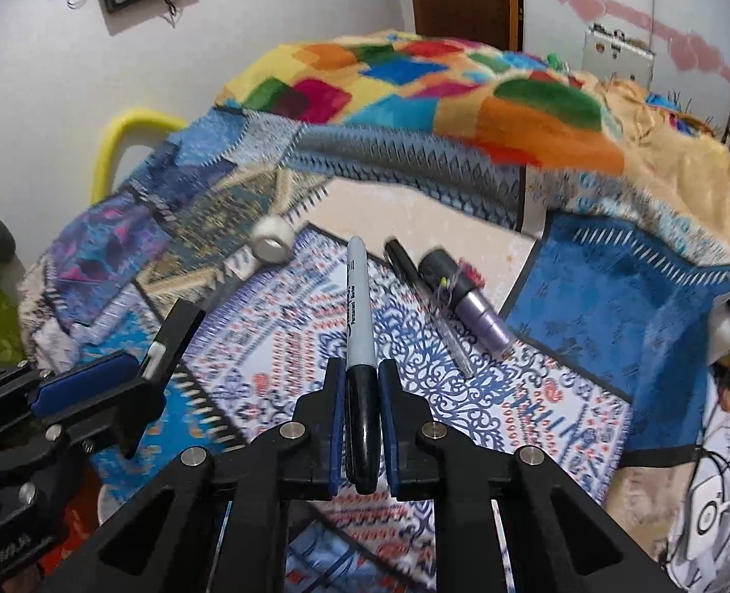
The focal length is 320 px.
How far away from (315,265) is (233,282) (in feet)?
0.247

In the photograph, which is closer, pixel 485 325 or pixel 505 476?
pixel 505 476

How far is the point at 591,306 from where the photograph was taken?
0.203 metres

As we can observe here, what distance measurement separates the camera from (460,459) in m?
0.067

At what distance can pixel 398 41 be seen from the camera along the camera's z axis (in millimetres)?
657

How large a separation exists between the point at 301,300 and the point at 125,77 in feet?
3.966

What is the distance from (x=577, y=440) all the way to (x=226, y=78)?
157.2 centimetres

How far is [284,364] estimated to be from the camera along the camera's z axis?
0.212 m

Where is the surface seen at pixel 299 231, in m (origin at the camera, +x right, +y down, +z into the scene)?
(-0.061, -0.060, 0.288)

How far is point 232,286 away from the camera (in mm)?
260

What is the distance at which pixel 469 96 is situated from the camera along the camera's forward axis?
0.315 meters

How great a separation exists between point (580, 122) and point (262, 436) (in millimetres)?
433

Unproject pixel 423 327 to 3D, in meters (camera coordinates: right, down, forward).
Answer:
(0.040, 0.022, 0.215)

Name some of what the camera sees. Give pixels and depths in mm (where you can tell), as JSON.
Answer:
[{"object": "purple tube", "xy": [474, 306], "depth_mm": 197}, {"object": "white tape roll", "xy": [273, 242], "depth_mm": 247}, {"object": "black permanent marker", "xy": [358, 301], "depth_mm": 149}, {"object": "thin clear pen", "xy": [450, 337]}, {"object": "patterned bedspread", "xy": [494, 414], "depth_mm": 173}, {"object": "card", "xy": [176, 332], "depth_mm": 113}]

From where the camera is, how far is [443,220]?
27.3 cm

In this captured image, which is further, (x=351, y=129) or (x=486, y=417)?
(x=351, y=129)

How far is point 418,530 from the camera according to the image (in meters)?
0.140

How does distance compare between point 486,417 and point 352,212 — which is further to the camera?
point 352,212
